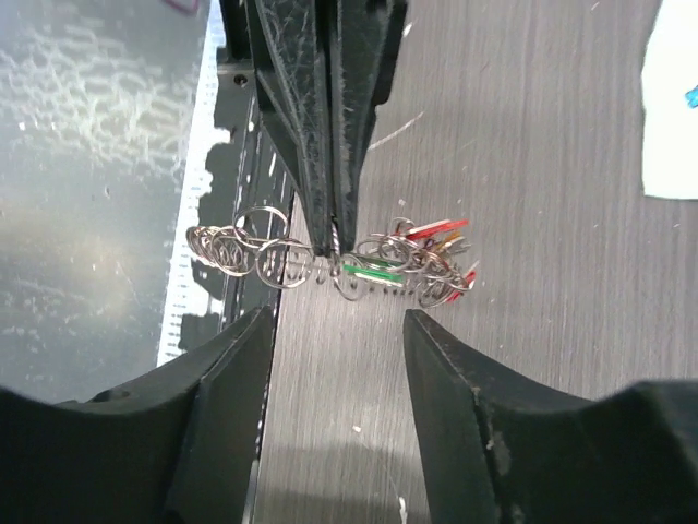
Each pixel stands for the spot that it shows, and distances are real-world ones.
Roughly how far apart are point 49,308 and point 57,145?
19.6 cm

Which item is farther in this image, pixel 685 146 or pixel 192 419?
pixel 685 146

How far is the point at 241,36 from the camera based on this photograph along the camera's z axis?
0.180 m

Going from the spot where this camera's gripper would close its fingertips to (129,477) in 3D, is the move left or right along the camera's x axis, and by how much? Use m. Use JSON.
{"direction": "left", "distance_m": 0.027}

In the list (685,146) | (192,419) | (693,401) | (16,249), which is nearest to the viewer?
(693,401)

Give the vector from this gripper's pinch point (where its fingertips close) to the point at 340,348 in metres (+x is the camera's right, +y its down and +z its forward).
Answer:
(0.000, 0.066, 0.291)

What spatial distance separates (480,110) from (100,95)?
0.440 meters

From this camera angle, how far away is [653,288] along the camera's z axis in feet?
1.306

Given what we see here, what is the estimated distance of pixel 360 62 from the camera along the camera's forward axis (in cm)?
13.9

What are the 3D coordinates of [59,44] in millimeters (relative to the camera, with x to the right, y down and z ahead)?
(-352, -276, 526)

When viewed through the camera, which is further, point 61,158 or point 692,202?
point 61,158

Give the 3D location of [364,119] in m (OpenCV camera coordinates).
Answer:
(0.007, -0.050, 0.145)

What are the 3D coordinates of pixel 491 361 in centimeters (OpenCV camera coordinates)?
(3.3, 2.1, 9.4)

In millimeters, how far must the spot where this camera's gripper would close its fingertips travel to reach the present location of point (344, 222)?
34

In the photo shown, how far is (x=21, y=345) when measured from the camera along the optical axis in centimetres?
49.7

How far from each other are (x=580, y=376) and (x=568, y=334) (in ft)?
0.131

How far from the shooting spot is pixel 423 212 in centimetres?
43.9

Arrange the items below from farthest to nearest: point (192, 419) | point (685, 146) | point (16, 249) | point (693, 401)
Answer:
1. point (16, 249)
2. point (685, 146)
3. point (192, 419)
4. point (693, 401)

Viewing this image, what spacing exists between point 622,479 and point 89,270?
553 mm

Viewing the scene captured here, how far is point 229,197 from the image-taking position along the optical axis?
0.472 meters

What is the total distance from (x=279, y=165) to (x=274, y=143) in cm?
29.0

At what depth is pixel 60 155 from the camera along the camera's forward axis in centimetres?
51.1

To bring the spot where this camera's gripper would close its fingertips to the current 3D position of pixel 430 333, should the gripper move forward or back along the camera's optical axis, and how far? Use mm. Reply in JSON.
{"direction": "back", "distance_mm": 31}

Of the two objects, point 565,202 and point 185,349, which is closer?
point 565,202

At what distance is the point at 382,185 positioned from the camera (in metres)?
0.448

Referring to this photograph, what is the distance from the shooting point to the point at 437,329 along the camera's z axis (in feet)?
0.393

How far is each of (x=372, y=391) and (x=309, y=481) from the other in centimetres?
11.3
